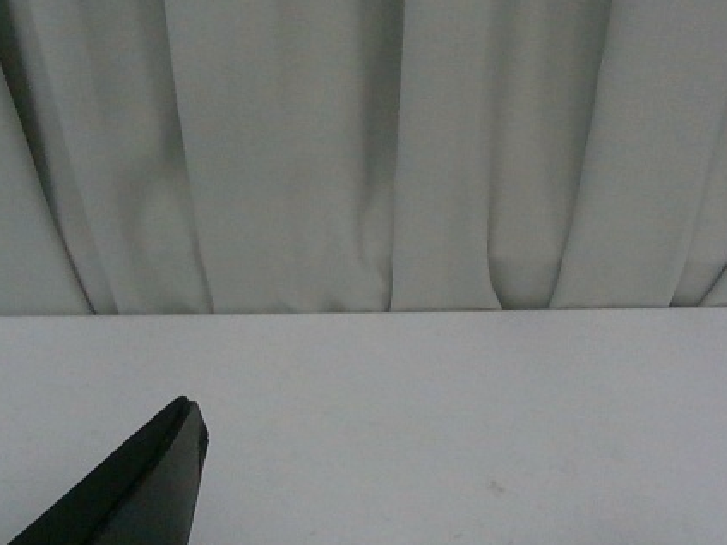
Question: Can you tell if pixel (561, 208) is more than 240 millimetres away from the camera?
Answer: yes

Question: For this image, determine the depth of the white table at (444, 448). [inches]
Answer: 16.8 inches

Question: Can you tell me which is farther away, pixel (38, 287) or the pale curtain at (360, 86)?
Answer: pixel (38, 287)

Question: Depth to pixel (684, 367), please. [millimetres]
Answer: 477 millimetres

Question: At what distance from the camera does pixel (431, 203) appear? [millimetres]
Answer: 468 millimetres

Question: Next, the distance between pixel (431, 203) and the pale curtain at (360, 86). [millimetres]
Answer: 94 millimetres

